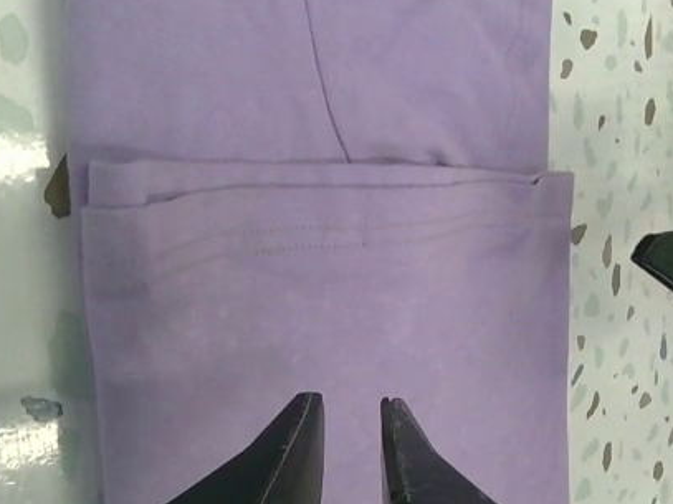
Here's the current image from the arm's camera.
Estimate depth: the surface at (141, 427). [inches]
~7.7 inches

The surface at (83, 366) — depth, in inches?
~7.2 inches

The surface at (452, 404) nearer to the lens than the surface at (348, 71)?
No

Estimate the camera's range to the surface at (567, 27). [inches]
~13.3 inches

